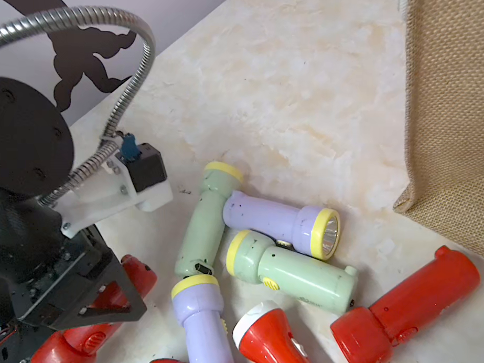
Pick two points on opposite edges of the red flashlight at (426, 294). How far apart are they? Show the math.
Real size ~ 12.1 cm
Endpoints: (344, 353), (472, 262)
Size in the image = sqrt((472 - 344)**2 + (353 - 262)**2) = 157 px
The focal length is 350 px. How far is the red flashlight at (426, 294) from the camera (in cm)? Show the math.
Depth = focal length * real size / size in the image = 350 * 12.1 / 157 = 27.0 cm
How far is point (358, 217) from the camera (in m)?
0.361
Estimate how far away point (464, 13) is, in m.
0.181
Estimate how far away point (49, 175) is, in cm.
19.9
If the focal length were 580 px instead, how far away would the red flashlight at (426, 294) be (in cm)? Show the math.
Depth = focal length * real size / size in the image = 580 * 12.1 / 157 = 44.7 cm
